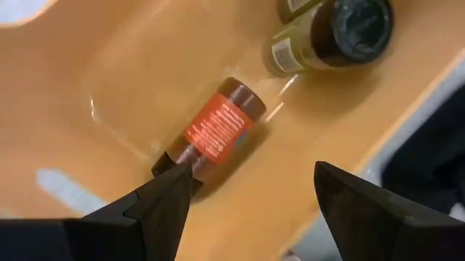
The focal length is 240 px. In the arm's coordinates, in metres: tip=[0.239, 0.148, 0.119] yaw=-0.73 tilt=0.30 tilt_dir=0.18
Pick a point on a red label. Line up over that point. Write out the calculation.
Red label: at (221, 122)
Going straight down, the gripper lands at: (228, 145)
Offset right in the image ~ -0.005 m
Offset up in the image ~ 0.018 m
Image right, in the arm's axes = (cos(yaw), sin(yaw)) = (cos(-0.73), sin(-0.73)) = (0.745, -0.667)
Image up, in the arm's axes = (-sin(yaw), cos(yaw)) = (0.667, 0.745)
Move = offset right * image right + offset up * image up = -0.005 * (0.745, -0.667) + 0.018 * (0.667, 0.745) = (0.008, 0.017) m
New position = tip + move = (0.239, 0.148) + (0.008, 0.017) = (0.247, 0.165) m
Distance to move = sqrt(0.008**2 + 0.017**2) = 0.019 m
Lined up before the move (within 0.02 m)? 0.019 < 0.02, so yes
